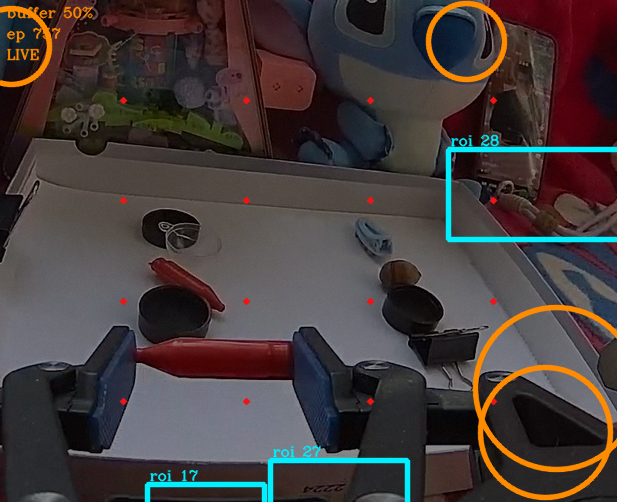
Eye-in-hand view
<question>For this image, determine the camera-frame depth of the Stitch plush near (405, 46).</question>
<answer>35.2 centimetres</answer>
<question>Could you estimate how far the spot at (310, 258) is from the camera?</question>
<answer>34.4 centimetres</answer>
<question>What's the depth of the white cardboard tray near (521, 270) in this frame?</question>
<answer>34.0 centimetres</answer>
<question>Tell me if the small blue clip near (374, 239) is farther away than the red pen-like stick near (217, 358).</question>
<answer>yes</answer>
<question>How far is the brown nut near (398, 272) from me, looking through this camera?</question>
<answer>33.1 centimetres</answer>
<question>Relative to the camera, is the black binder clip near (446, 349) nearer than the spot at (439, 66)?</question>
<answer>yes</answer>
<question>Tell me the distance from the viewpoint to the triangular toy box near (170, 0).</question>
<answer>31.6 centimetres</answer>
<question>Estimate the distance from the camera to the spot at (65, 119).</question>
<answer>32.6 centimetres</answer>
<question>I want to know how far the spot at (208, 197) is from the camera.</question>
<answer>36.5 centimetres</answer>
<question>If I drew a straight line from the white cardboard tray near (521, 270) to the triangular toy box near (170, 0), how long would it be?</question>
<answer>27.0 centimetres</answer>
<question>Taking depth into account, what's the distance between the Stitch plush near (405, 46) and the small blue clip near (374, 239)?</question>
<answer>12.5 centimetres</answer>
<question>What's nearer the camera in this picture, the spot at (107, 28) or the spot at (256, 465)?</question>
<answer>the spot at (256, 465)</answer>
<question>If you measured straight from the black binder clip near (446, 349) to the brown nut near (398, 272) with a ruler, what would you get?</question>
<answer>6.0 centimetres</answer>
